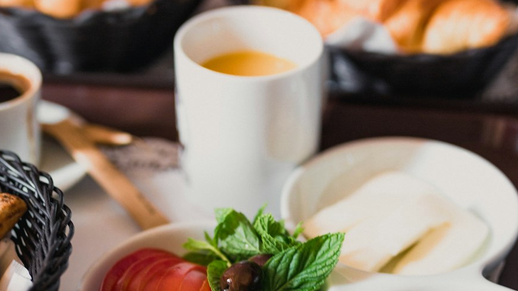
In this image, the depth of the mint sprig at (281,266) is roughly 59 cm.
Looking through the camera, the sliced white cheese at (401,228) is about 63 cm away.
The point at (362,255) appears at a camera distance of 63 cm.
The point at (225,158) sits 68 cm from the camera.
